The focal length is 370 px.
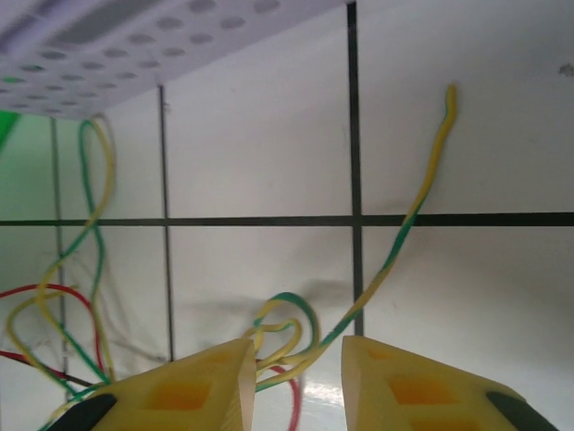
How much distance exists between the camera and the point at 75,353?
9.04 inches

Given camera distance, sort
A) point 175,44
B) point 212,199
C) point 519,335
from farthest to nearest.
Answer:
point 212,199
point 175,44
point 519,335

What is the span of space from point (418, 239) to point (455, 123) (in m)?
0.039

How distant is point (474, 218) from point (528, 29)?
2.23 inches

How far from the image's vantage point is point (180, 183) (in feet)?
0.582

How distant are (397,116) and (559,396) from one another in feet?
0.321

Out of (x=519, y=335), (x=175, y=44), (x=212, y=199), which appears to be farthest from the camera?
(x=212, y=199)

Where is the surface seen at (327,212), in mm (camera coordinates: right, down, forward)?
(15, -1, 139)

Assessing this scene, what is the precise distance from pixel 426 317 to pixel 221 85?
126 millimetres

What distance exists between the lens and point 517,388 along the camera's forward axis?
10.9 cm

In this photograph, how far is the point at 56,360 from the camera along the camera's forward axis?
24.0cm

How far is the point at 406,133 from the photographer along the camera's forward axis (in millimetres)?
123

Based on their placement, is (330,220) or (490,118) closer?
(490,118)

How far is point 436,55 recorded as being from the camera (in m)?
0.118

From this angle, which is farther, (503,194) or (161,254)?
(161,254)

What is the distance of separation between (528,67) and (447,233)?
0.054 meters

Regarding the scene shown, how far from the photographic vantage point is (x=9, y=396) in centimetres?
27.6

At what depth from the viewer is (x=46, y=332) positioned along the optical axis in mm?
246

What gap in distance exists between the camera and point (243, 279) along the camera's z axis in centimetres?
16.0

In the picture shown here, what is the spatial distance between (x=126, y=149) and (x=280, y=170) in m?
0.098

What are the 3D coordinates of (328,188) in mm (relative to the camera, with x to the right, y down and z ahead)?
(16, -10, 138)

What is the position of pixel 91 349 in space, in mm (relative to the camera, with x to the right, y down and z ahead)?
(-119, 82, 221)

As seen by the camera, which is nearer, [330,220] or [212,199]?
[330,220]
